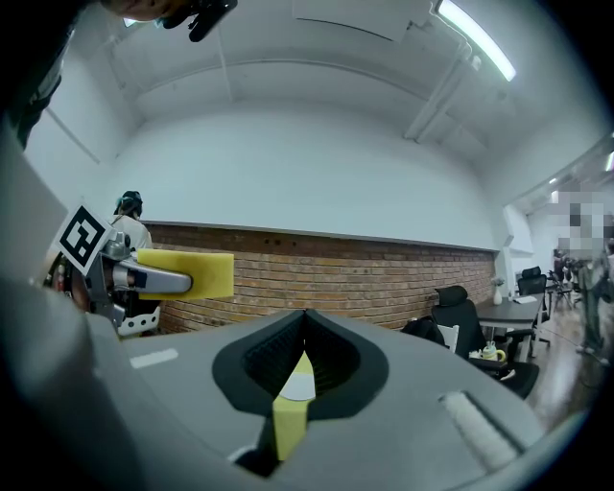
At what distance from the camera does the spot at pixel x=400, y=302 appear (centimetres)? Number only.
96.7
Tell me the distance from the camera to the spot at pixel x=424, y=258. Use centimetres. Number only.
109.6
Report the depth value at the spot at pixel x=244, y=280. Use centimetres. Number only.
90.3
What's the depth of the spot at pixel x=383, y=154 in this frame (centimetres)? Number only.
119.1
